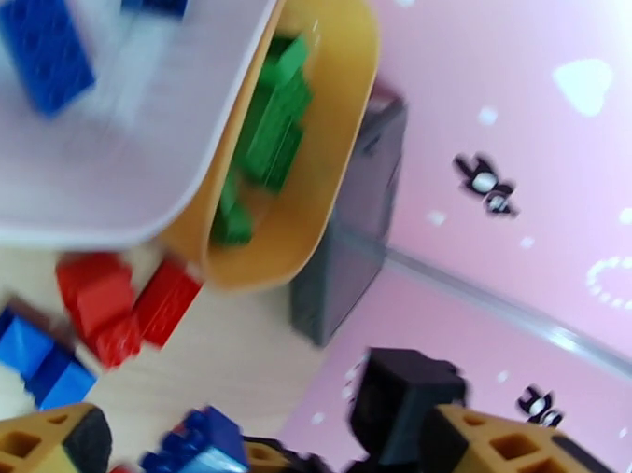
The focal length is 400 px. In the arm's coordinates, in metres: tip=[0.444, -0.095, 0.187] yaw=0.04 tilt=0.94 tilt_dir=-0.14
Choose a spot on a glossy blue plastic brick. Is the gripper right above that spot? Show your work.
Glossy blue plastic brick: at (34, 21)
Going straight down, the gripper lands at: (2, 215)
Offset right in the picture ≈ 0.031 m
Offset up in the picture ≈ 0.094 m
Picture right, in the arm's axes = (cos(yaw), sin(yaw)) = (cos(0.04), sin(0.04)) = (0.999, 0.040)
Picture up, in the arm's axes = (-sin(yaw), cos(yaw)) = (-0.040, 0.999)
Move = offset right × picture right + offset up × picture up = 0.031 × (0.999, 0.040) + 0.094 × (-0.040, 0.999) = (0.027, 0.095) m
Goal = tip + move = (0.444, -0.095) + (0.027, 0.095) = (0.471, 0.000) m
Distance to move = √(0.027² + 0.095²) = 0.099 m
Lined up (within 0.02 m)? 0.099 ≥ 0.02, so no
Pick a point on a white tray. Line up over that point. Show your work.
White tray: at (99, 176)
Going straight down, the gripper lands at: (2, 215)
Offset right in the picture ≈ 0.058 m
Offset up in the picture ≈ 0.001 m
Picture right, in the arm's axes = (cos(yaw), sin(yaw)) = (cos(0.04), sin(0.04)) = (0.999, 0.040)
Picture up, in the arm's axes = (-sin(yaw), cos(yaw)) = (-0.040, 0.999)
Move = offset right × picture right + offset up × picture up = 0.058 × (0.999, 0.040) + 0.001 × (-0.040, 0.999) = (0.058, 0.003) m
Goal = tip + move = (0.444, -0.095) + (0.058, 0.003) = (0.502, -0.092) m
Distance to move = √(0.058² + 0.003²) = 0.058 m
Lined up to begin with (within 0.02 m)? 0.058 ≥ 0.02, so no
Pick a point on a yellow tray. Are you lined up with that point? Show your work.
Yellow tray: at (322, 6)
Going straight down, the gripper lands at: (2, 215)
Offset right in the picture ≈ 0.268 m
Offset up in the picture ≈ 0.086 m
Picture right, in the arm's axes = (cos(yaw), sin(yaw)) = (cos(0.04), sin(0.04)) = (0.999, 0.040)
Picture up, in the arm's axes = (-sin(yaw), cos(yaw)) = (-0.040, 0.999)
Move = offset right × picture right + offset up × picture up = 0.268 × (0.999, 0.040) + 0.086 × (-0.040, 0.999) = (0.264, 0.097) m
Goal = tip + move = (0.444, -0.095) + (0.264, 0.097) = (0.708, 0.002) m
Distance to move = √(0.264² + 0.097²) = 0.281 m
Lined up (within 0.02 m)? 0.281 ≥ 0.02, so no
